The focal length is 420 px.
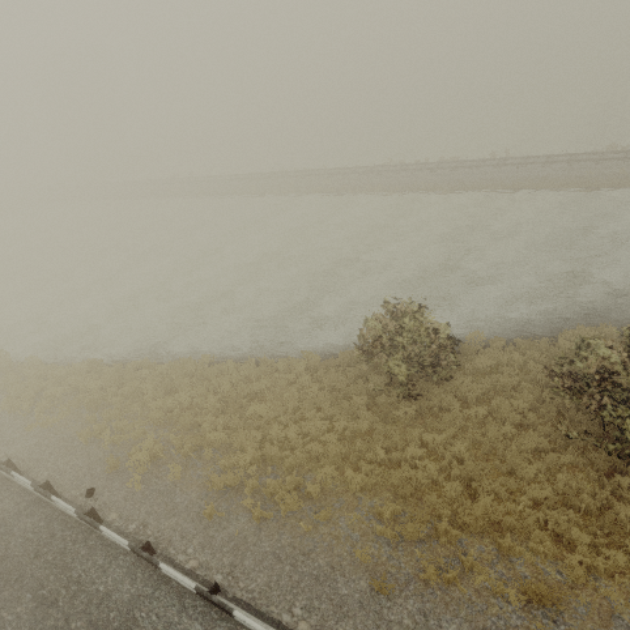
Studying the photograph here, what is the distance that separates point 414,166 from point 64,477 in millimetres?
31907

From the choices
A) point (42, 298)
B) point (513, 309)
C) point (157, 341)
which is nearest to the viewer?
point (513, 309)

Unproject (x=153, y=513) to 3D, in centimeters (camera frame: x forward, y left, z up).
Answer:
(1057, 433, -531)

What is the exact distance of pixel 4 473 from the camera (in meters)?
12.3

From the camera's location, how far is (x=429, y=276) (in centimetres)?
2059

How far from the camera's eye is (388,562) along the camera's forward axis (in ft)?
29.0

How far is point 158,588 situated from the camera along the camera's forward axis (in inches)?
341

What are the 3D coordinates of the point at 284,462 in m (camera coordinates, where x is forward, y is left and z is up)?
(11.55, 0.89, -4.17)

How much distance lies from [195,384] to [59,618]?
818 cm

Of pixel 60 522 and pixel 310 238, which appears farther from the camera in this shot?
pixel 310 238

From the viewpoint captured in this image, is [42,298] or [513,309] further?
[42,298]

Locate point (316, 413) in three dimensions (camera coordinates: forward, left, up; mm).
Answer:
(13285, -26, -3188)

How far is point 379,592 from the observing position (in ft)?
27.4

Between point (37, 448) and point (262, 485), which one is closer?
point (262, 485)

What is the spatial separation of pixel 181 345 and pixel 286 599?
40.0 ft

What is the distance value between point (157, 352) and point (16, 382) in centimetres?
561

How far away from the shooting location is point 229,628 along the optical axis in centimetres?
787

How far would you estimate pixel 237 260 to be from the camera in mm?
26477

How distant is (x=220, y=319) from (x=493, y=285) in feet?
40.8

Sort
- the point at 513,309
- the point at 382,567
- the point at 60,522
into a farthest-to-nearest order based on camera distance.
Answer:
the point at 513,309
the point at 60,522
the point at 382,567

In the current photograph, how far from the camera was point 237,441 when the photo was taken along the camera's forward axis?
480 inches
